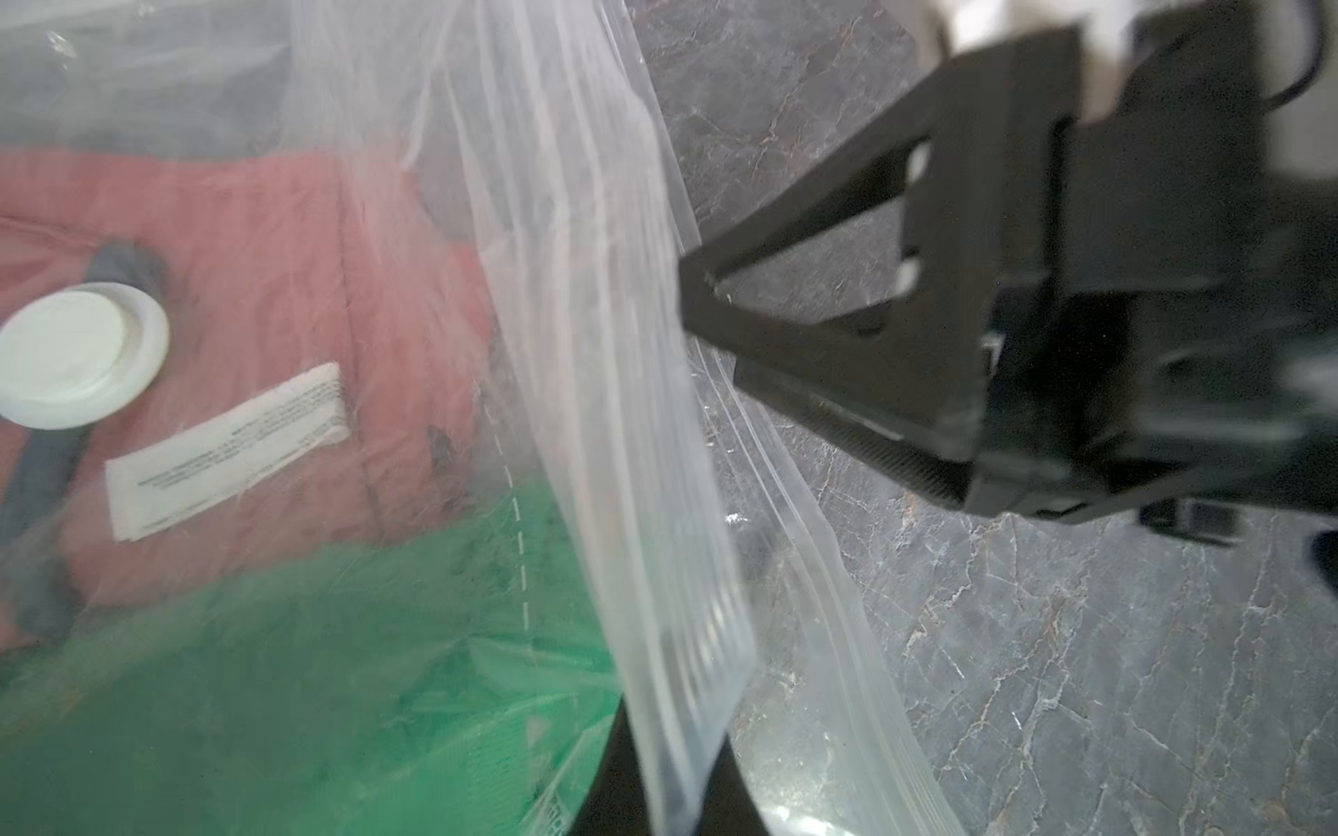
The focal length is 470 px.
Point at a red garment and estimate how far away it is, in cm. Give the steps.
Location: (313, 268)
Opposite edges: (245, 161), (245, 568)
Size in pixels = 568 − 161 = 407 px
True size ≈ 17.1 cm
Depth = focal length × true size ÷ size in pixels = 470 × 17.1 ÷ 407 = 19.7 cm
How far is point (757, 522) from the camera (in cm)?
22.0
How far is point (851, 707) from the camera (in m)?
0.201
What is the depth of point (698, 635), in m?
0.199
